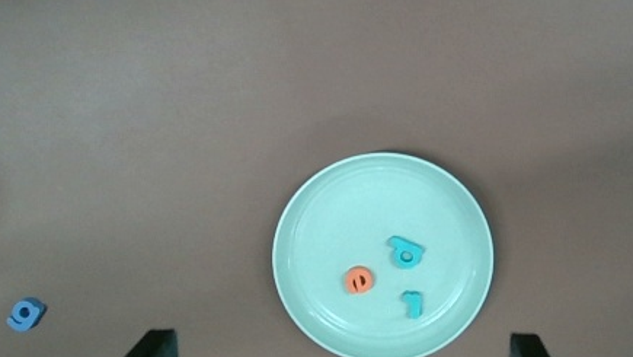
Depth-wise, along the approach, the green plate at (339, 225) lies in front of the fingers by 35.4 centimetres.
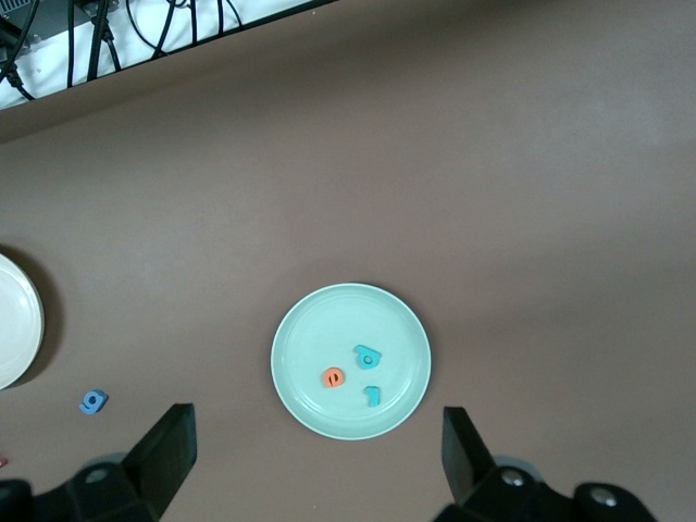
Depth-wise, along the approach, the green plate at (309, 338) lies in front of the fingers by 37.1 centimetres.
